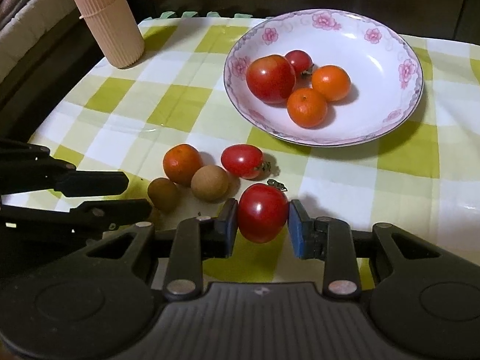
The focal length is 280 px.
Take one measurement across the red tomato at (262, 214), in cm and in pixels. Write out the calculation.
Real size ≈ 3.2 cm
Edge pixels: (258, 243), (267, 184)
Size in the image = √((267 - 258)² + (243 - 184)²) = 60 px
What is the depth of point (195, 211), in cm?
21.0
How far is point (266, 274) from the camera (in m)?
0.18
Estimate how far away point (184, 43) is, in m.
0.34
